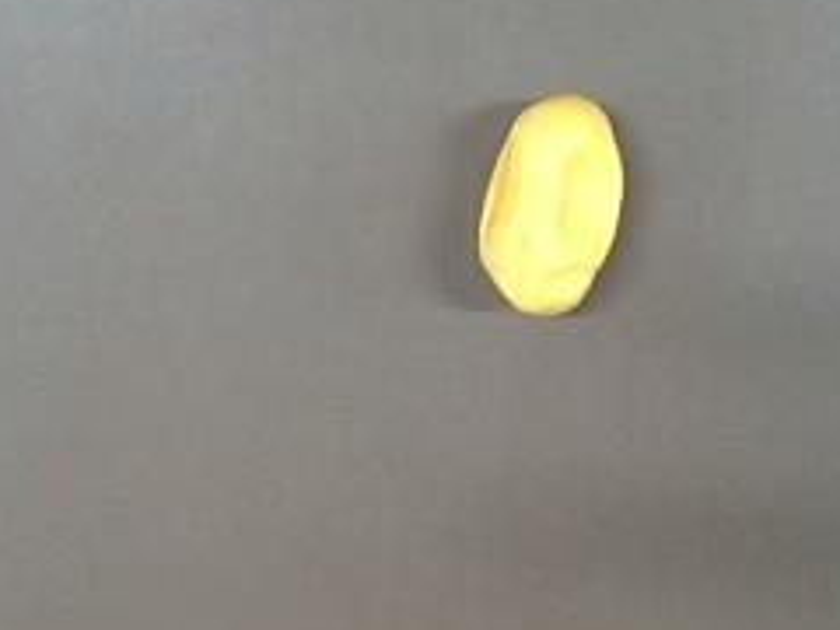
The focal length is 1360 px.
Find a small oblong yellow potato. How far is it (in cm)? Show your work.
Pixel: (558, 176)
Opposite edges: (524, 308), (583, 100)
Size in pixels = √((583 − 524)² + (308 − 100)²) = 216 px
True size ≈ 9.0 cm
Distance = focal length × true size / size in pixels = 1360 × 9.0 / 216 = 56.7 cm
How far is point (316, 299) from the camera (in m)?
0.621
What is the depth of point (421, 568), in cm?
64.5
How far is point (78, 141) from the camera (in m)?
0.609
